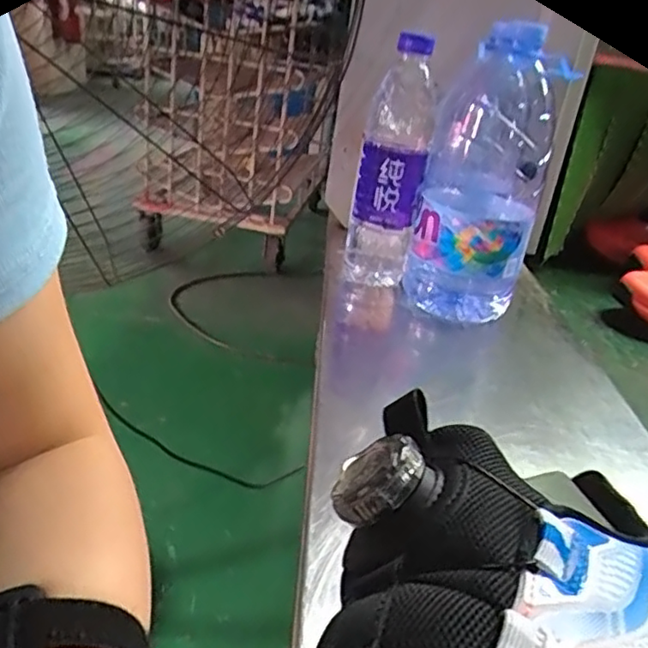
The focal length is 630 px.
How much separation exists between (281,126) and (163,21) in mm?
553

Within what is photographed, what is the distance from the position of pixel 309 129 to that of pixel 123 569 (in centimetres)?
260.1

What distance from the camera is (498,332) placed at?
1.904 ft

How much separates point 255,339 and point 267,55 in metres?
0.943

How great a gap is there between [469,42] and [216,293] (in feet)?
5.528

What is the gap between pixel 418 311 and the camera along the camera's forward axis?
58.5 cm

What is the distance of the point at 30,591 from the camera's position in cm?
23.2

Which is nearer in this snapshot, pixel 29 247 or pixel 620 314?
pixel 29 247

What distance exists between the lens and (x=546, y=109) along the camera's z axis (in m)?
0.498

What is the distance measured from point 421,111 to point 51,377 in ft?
1.291

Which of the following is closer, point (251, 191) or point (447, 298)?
point (447, 298)

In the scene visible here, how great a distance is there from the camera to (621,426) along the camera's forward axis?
1.463 ft

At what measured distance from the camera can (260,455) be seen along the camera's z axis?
1683 millimetres

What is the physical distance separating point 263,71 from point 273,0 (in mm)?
215

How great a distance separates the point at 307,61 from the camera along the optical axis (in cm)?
275.7

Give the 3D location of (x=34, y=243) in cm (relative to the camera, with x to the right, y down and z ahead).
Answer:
(-11.0, -3.1, 24.1)

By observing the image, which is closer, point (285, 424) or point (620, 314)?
point (620, 314)

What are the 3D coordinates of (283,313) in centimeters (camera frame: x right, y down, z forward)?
(-13.0, -3.4, 202.5)

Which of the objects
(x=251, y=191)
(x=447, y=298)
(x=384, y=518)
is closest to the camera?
(x=384, y=518)

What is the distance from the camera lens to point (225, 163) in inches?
87.92

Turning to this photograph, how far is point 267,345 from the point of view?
6.215ft

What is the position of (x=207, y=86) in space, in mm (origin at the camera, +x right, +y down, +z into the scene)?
(-400, -818, 2177)

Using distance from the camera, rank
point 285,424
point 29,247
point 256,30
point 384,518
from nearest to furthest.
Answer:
point 384,518, point 29,247, point 285,424, point 256,30
